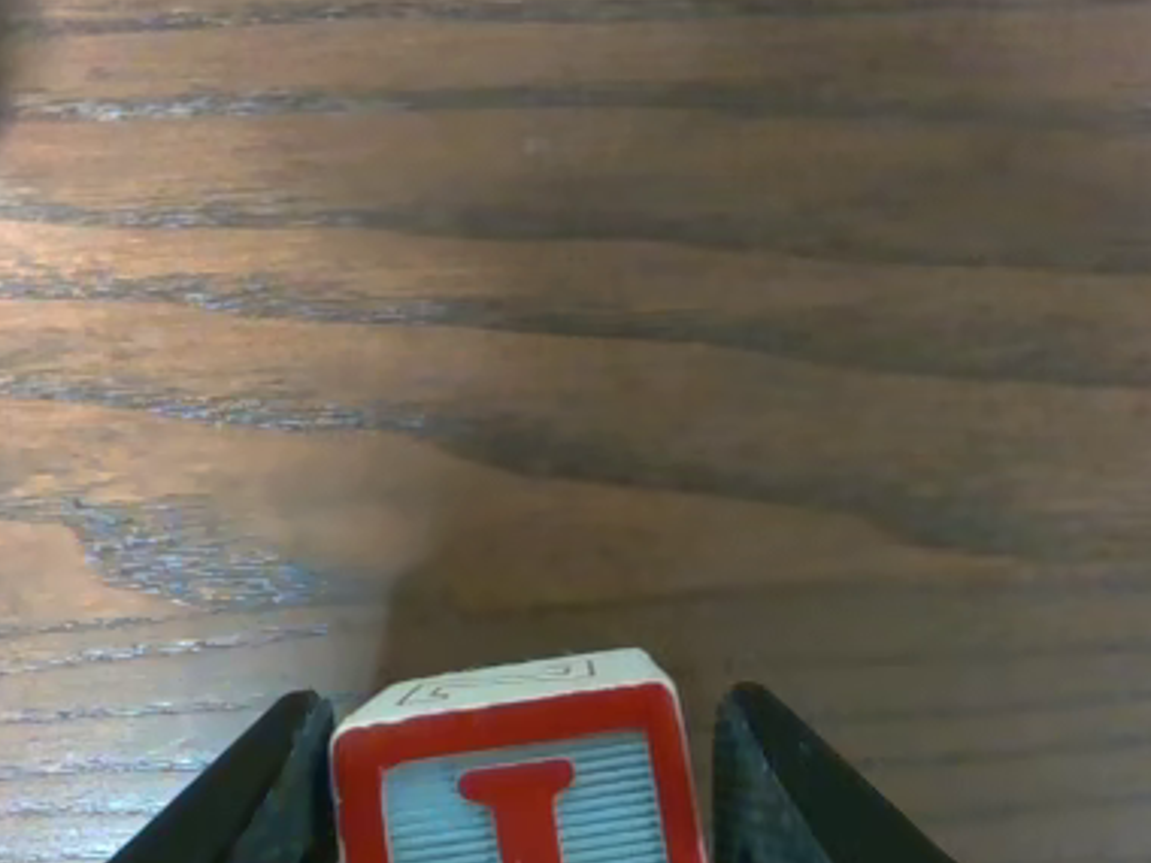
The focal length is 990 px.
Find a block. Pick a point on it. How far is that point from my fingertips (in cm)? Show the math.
Where the fingertips would meet: pixel (509, 768), depth ≈ 9.5 cm
Block: pixel (510, 770), depth ≈ 8.0 cm
Ahead = object depth - fingertip depth = 8.0 - 9.5 = -1.5 cm
Right of the fingertips ≈ 0.0 cm
Down from the fingertips ≈ -0.5 cm
Straight-line distance = √(ahead² + right² + down²) = √((-1.5)² + 0.0² + (-0.5)²) = 1.6 cm
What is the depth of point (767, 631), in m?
0.11
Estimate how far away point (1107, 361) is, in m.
0.12
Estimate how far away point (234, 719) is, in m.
0.11
